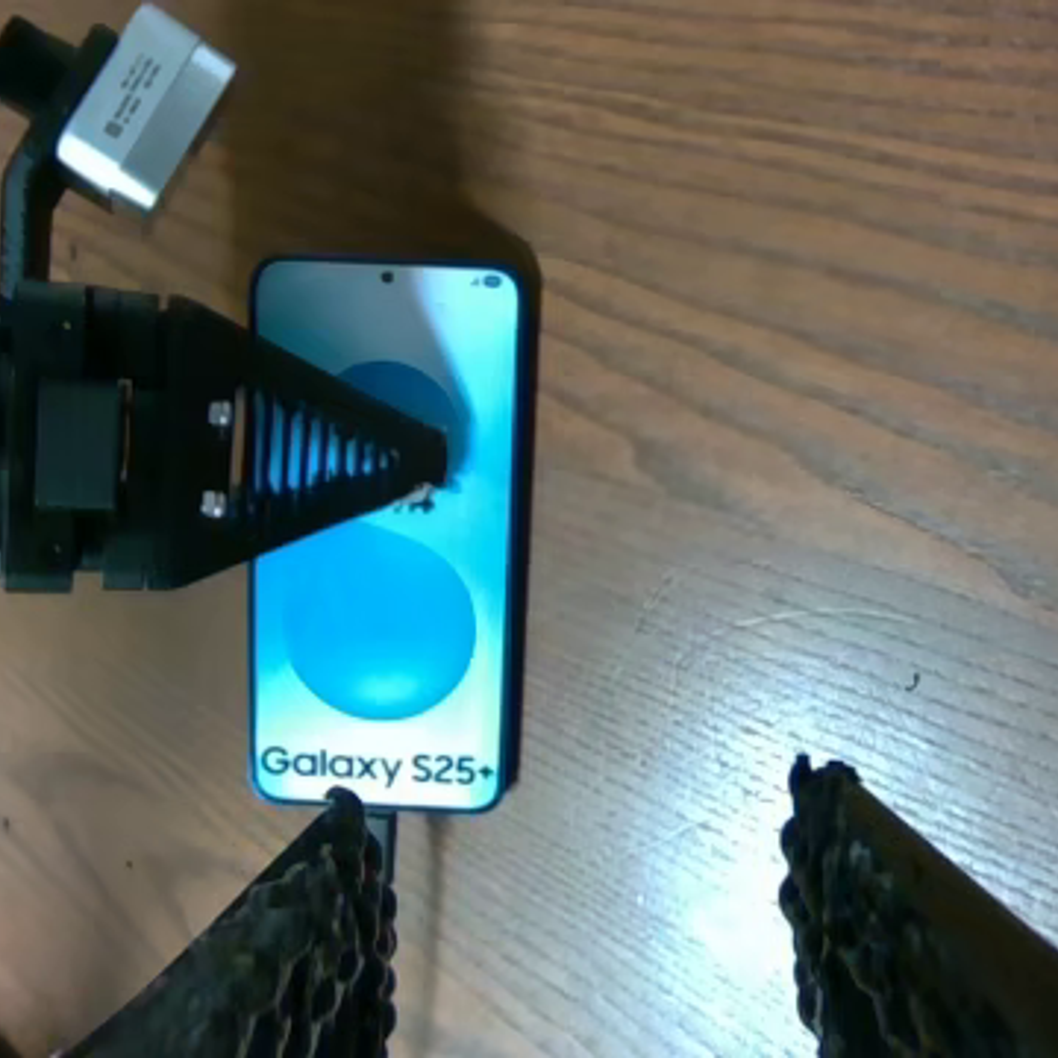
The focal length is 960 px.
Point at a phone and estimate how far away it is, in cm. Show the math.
Pixel: (392, 592)
Opposite edges: (392, 263), (392, 806)
Apparent span = 806 - 263 = 543 px
Physical span ≈ 15.6 cm
Depth = focal length * physical span / apparent span = 960 * 15.6 / 543 = 27.6 cm
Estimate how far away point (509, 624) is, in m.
0.269
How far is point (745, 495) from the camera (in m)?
0.236
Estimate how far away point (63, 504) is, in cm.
19.5
